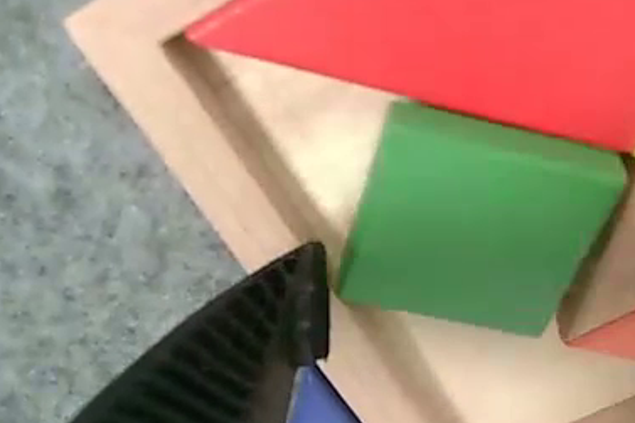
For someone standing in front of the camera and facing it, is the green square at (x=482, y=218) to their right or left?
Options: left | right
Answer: left
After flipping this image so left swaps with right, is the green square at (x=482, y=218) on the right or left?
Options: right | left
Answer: left
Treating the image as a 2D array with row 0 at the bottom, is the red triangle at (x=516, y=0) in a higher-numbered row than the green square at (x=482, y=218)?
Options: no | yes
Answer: yes
